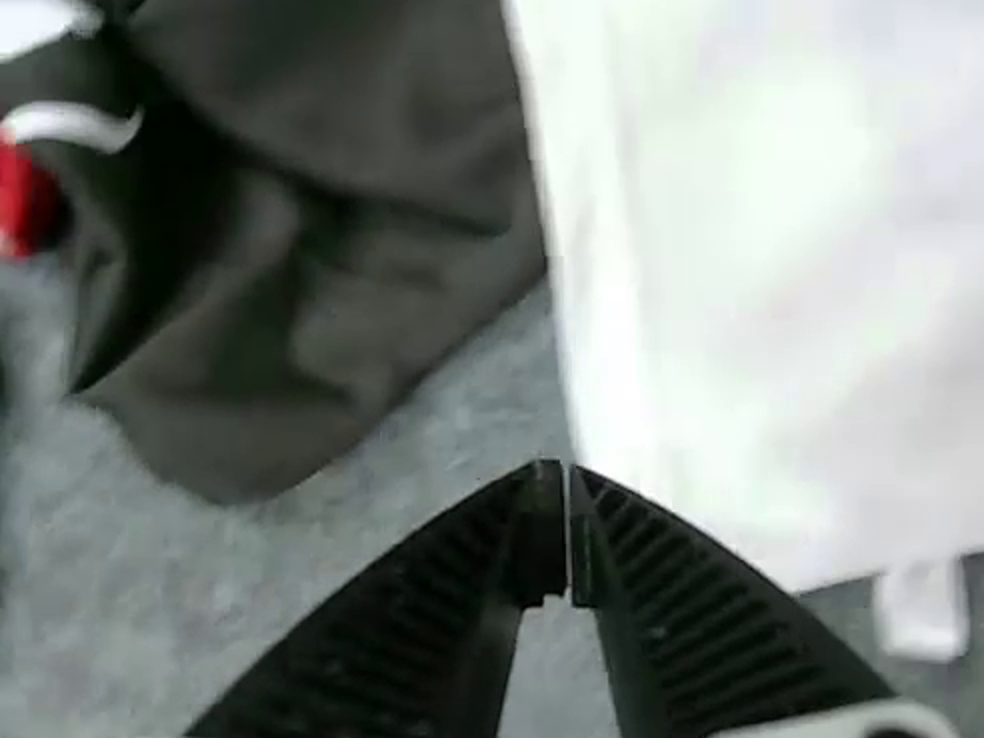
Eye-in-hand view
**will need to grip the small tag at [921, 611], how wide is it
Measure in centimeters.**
About 2.0 cm

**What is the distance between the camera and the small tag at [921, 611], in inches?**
About 7.8 in

